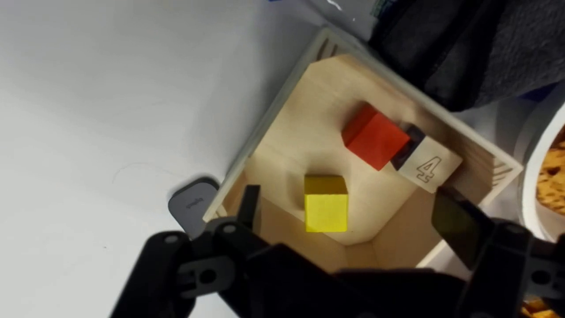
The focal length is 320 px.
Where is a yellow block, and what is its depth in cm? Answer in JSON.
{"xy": [326, 213], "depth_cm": 22.3}
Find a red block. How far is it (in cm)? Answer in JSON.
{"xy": [378, 138], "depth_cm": 20.5}
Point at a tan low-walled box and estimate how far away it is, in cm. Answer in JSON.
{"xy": [283, 95], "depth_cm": 18.8}
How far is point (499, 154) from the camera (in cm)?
17.3
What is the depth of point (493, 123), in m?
0.228
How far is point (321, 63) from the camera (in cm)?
21.7
